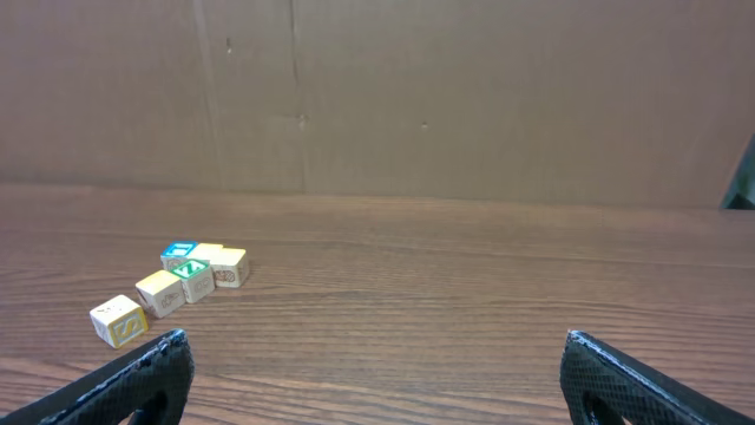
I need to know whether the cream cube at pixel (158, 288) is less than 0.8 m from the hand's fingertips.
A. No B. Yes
B. Yes
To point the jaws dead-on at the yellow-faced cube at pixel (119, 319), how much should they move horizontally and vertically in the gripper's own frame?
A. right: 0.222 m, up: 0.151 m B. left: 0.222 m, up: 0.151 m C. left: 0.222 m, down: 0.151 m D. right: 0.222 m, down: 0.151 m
C. left: 0.222 m, down: 0.151 m
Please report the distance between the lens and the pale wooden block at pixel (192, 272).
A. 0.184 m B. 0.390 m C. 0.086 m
B. 0.390 m
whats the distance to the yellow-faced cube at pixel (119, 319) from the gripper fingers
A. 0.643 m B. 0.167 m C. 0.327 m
C. 0.327 m
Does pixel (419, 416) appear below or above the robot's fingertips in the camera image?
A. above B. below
B. below
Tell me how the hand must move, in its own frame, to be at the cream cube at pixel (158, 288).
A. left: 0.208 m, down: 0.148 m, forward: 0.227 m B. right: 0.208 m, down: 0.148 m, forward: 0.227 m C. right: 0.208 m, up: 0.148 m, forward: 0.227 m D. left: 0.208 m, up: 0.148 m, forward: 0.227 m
A. left: 0.208 m, down: 0.148 m, forward: 0.227 m
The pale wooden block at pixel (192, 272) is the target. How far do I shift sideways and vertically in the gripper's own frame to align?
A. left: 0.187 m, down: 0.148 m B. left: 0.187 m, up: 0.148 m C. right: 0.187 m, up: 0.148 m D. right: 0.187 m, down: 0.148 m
A. left: 0.187 m, down: 0.148 m
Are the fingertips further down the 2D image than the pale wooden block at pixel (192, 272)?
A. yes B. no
A. yes
